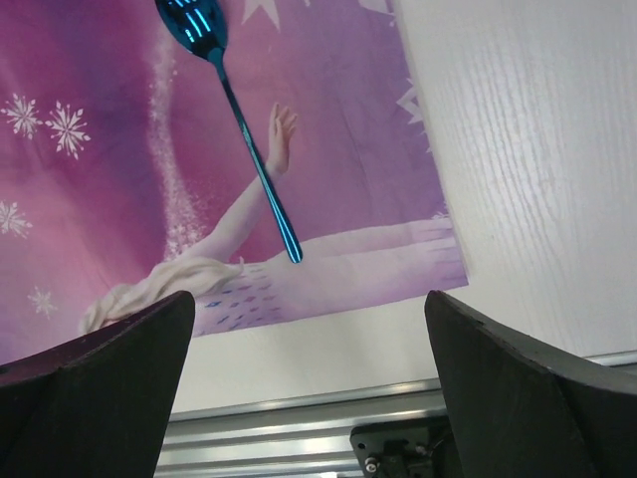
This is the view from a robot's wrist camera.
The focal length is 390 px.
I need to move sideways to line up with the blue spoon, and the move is 7.2 cm to the left.
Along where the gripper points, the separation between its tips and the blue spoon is 17.8 cm.
